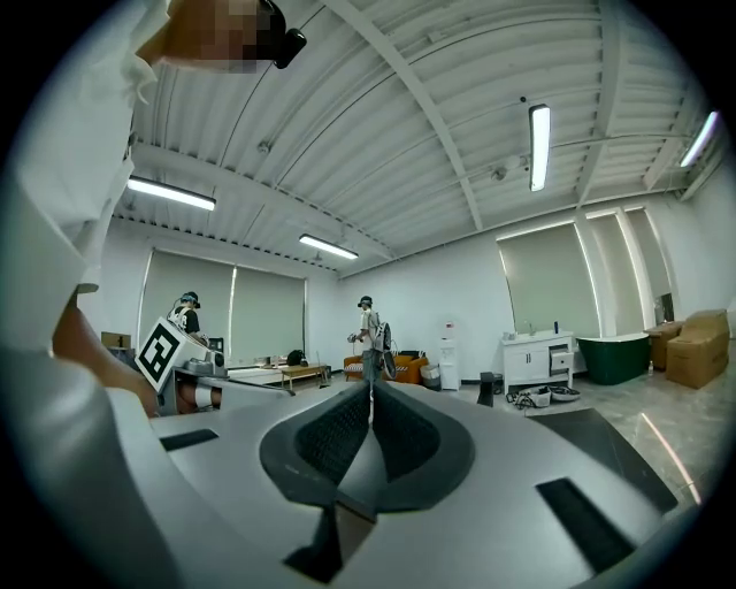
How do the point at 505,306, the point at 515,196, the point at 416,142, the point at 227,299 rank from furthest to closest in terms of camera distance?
the point at 227,299
the point at 505,306
the point at 515,196
the point at 416,142

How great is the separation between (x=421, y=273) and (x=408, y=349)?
1694 millimetres

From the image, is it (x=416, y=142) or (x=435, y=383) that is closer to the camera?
(x=416, y=142)

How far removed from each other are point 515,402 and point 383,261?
373.0 cm

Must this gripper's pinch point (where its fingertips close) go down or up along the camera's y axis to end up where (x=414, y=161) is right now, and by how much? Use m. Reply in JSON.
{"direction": "up", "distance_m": 1.619}

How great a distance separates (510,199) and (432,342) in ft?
9.709

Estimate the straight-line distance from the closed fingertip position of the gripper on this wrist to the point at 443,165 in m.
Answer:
2.452

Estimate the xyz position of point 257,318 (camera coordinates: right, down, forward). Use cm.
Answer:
(-258.6, 50.1, 348.7)

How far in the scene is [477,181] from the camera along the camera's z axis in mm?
1902

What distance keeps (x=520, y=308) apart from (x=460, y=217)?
1.927 m

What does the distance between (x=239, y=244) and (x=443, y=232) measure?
427.9 cm

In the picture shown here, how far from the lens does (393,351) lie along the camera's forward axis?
3875 millimetres

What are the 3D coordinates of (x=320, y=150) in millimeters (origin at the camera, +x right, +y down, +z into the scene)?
(-540, -1541, 1471)

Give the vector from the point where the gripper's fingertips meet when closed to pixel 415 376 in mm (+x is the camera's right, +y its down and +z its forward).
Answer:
(808, 1410, 2810)

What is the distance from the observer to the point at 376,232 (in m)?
3.245

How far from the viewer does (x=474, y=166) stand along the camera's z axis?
167.7cm

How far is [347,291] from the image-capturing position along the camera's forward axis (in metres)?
5.059

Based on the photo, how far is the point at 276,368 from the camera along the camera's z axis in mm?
3398

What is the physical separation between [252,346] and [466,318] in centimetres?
448.5

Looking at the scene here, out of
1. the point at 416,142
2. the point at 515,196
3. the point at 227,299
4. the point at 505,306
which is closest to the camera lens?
the point at 416,142

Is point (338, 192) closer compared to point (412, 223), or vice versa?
point (338, 192)

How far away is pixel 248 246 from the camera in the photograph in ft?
10.739

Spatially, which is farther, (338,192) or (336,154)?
(338,192)

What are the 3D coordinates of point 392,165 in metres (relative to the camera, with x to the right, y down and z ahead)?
(0.250, -1.538, 1.743)

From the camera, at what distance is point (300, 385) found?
3.428m

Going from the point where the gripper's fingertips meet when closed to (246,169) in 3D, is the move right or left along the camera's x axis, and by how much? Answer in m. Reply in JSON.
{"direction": "left", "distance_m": 1.462}

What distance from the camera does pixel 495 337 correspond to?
262.9 cm
